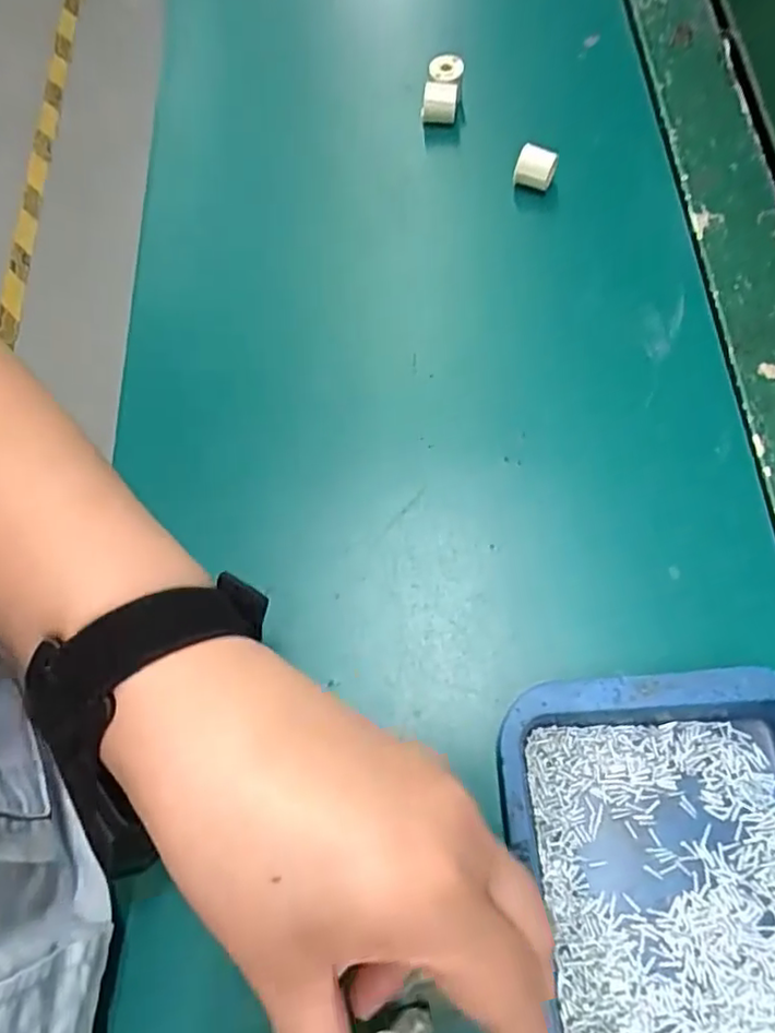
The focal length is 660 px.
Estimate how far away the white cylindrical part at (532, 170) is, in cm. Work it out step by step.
Edges: (542, 147), (528, 189)
Real span ~ 2.4 cm
Span in pixels = sqrt((542 - 528)**2 + (189 - 147)**2) = 44 px
Depth = focal length * real span / span in pixels = 660 * 2.4 / 44 = 36.0 cm
